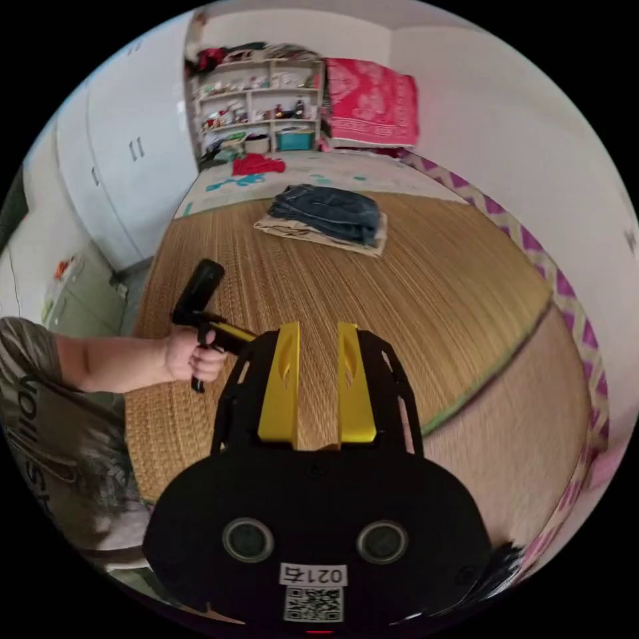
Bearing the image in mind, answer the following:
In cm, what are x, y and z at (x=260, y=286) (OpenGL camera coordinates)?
(-18.7, 12.1, -54.8)

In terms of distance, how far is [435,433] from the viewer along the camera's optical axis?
360mm

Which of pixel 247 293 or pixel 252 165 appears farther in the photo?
pixel 252 165

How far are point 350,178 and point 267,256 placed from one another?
3.674 ft

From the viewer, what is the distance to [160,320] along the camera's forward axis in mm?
465

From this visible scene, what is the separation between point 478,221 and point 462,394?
5.018 feet

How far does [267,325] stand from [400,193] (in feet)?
4.38

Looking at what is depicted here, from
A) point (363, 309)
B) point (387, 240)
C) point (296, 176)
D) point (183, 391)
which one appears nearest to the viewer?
point (183, 391)

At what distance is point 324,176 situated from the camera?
116.5 cm

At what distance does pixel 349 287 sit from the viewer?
0.57 m

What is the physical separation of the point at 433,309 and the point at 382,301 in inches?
7.06

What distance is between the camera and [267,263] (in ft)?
1.98

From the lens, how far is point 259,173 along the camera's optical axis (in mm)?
1186

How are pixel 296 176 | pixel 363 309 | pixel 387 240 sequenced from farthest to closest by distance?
pixel 296 176 > pixel 387 240 > pixel 363 309

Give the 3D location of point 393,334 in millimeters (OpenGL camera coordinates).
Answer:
(192, -20, -492)

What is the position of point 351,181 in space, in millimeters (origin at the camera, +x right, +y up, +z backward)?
(208, 1056, -1139)

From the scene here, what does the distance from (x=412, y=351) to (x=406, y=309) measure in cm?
13.7

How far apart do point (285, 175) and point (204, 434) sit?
62.91 inches

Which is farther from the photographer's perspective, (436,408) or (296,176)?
(296,176)

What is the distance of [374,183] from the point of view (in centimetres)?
117.0

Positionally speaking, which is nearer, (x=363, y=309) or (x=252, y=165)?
(x=363, y=309)

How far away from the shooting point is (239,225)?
0.73 m

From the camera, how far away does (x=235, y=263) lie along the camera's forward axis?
598 mm
